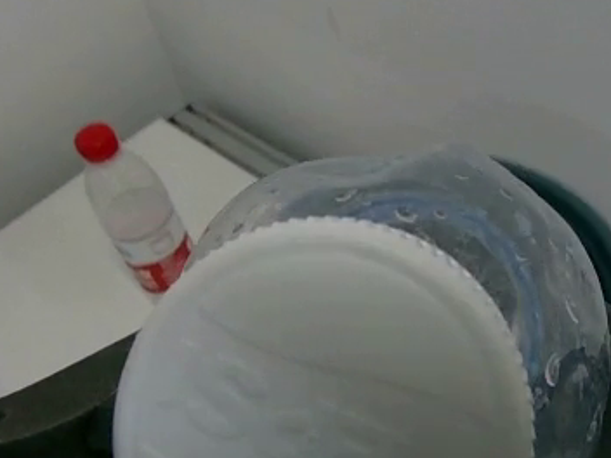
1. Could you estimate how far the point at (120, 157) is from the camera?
~59.2 centimeters
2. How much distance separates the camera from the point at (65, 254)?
~80.4 centimeters
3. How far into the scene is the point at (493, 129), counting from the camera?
~57.9 centimeters
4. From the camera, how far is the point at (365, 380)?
~7.5 centimeters
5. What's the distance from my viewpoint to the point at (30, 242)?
~82.7 centimeters
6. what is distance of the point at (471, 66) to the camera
~55.1 centimeters
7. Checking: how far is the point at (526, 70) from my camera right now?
~50.8 centimeters
